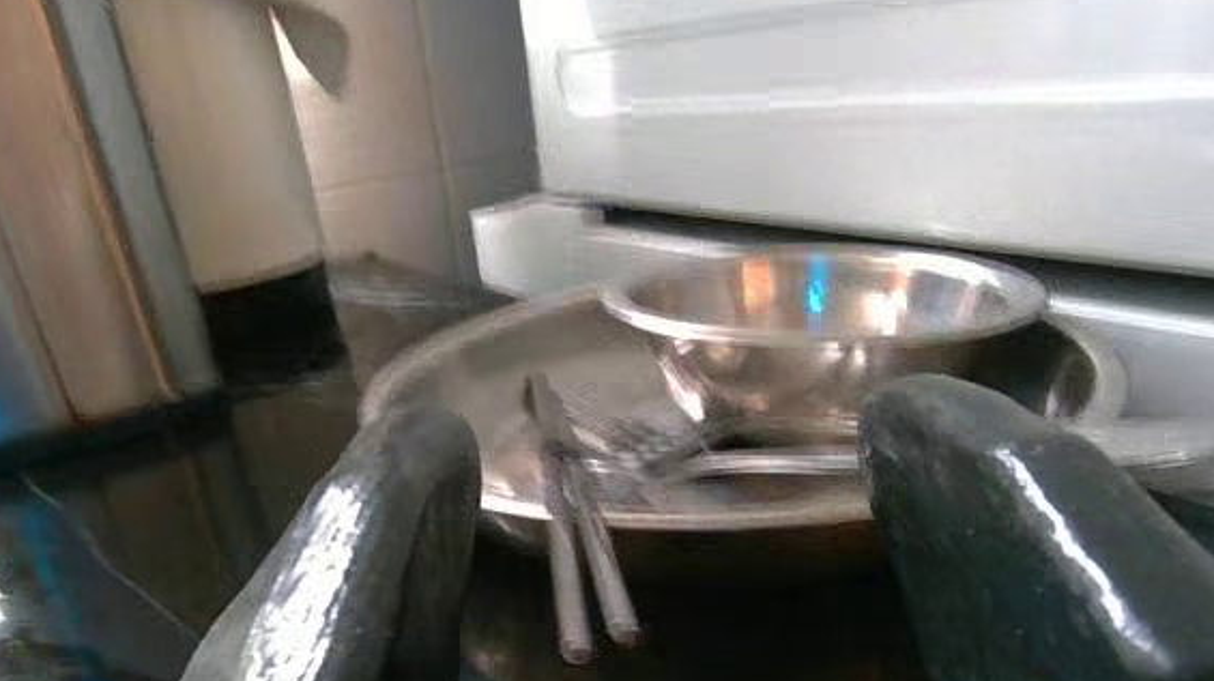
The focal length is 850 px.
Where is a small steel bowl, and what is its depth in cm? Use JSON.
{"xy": [774, 338], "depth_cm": 21.5}
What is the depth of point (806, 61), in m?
0.325
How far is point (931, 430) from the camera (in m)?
0.081
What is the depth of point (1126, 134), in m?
0.246
